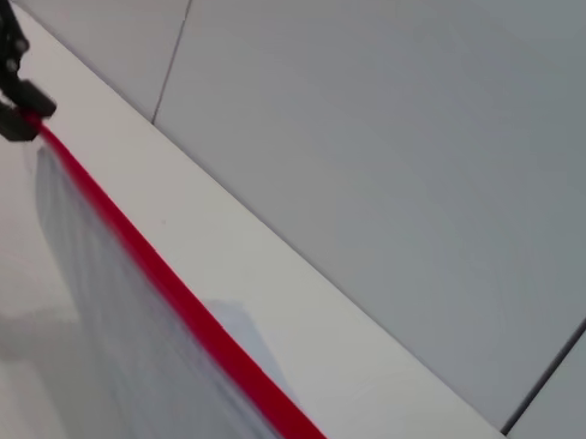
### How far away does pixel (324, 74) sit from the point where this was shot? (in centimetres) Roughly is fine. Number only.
52

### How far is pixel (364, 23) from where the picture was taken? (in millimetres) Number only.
489

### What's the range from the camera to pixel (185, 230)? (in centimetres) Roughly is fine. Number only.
52

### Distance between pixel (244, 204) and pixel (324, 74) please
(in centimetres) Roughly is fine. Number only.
13

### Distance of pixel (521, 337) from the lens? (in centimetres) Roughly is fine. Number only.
46

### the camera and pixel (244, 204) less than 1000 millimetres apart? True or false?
true

